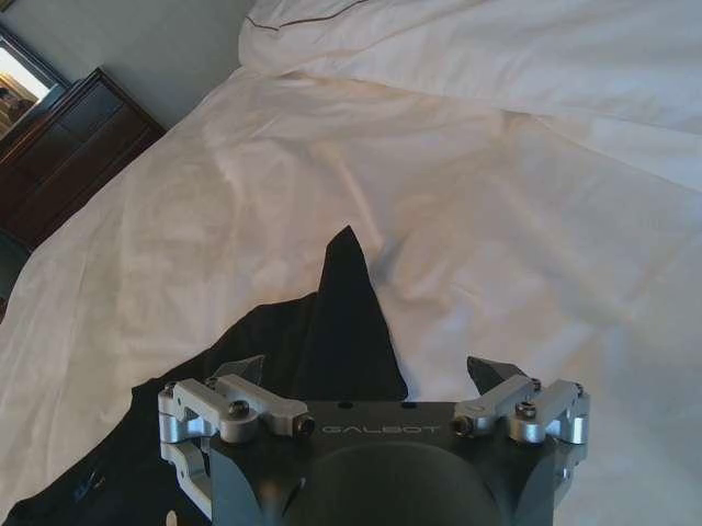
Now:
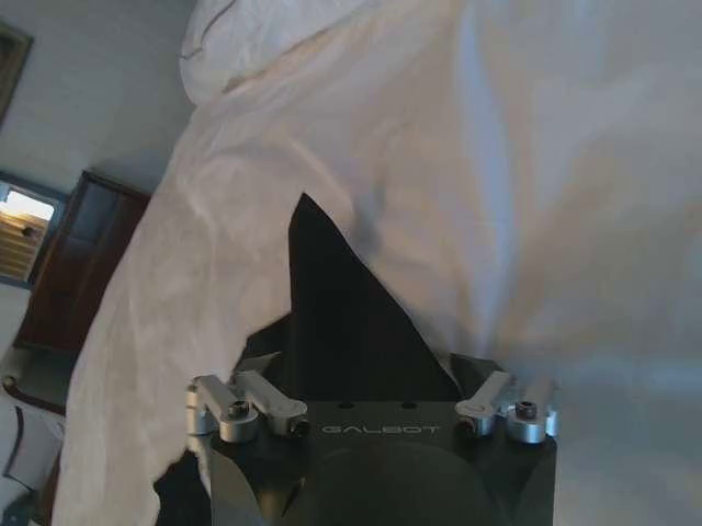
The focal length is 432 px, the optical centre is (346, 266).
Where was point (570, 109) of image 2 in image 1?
[545, 259]
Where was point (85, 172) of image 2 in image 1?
[97, 70]
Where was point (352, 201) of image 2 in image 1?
[380, 242]
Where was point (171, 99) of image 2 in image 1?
[209, 36]
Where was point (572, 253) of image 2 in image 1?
[513, 344]
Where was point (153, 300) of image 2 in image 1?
[154, 233]
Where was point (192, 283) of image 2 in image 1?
[207, 237]
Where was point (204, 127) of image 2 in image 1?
[255, 102]
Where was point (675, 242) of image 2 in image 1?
[566, 361]
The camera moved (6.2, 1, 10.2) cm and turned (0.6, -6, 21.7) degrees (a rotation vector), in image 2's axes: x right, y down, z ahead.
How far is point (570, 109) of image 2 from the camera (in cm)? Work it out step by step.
Same point in image 1: (545, 259)
Lens distortion: small
Without the rotation = (545, 259) rotated by (-0.6, 6, -21.7) degrees = (584, 177)
Disparity in y = 177 − 109 = 68 px
Pixels from centre = 177 − 266 = -89 px
Depth = (focal length × move down − pixels from centre × move ahead) ÷ disparity = (432 × 1 − (-89) × 10.2) ÷ 68 = (432 − (-907.8)) ÷ 68 = 1339.8 ÷ 68 = 19.7 cm
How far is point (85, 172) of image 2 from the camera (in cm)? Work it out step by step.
Same point in image 1: (97, 70)
Lens distortion: small
Without the rotation = (97, 70) rotated by (-0.6, 6, -21.7) degrees = (105, 178)
Disparity in x = 105 − 85 = 20 px
Pixels from centre = 105 − 346 = -241 px
Depth = (focal length × move right − pixels from centre × move ahead) ÷ disparity = (432 × 6.2 − (-241) × 10.2) ÷ 20 = (2678.4 − (-2458.2)) ÷ 20 = 5136.6 ÷ 20 = 256.8 cm
